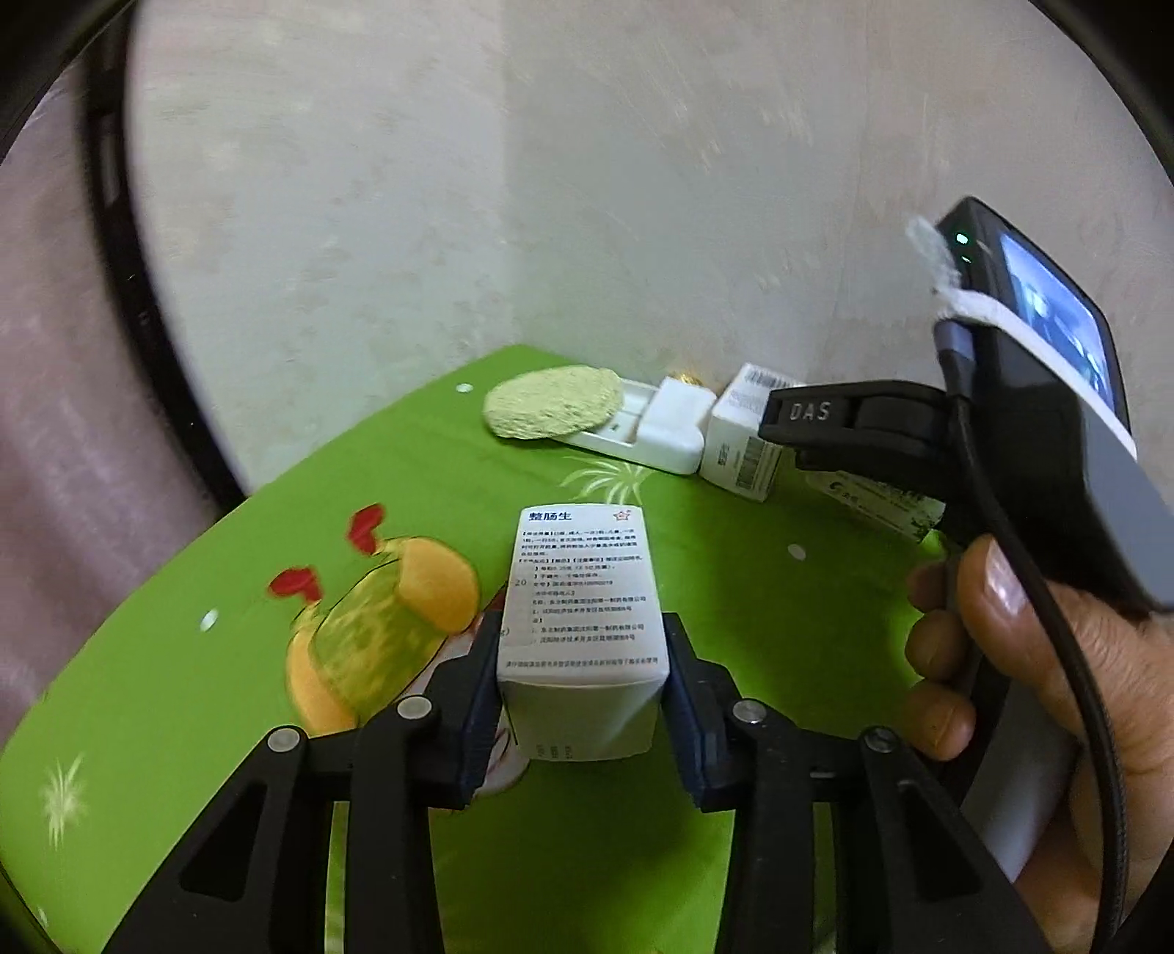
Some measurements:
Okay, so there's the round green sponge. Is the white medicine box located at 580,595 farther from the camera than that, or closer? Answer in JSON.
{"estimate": "closer"}
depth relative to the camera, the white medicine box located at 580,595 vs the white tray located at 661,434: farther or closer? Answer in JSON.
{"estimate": "closer"}
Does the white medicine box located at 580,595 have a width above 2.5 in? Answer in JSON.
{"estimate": false}
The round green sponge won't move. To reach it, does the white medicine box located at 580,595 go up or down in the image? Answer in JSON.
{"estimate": "up"}
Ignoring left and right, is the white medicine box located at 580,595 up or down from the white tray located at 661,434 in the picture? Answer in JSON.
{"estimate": "down"}
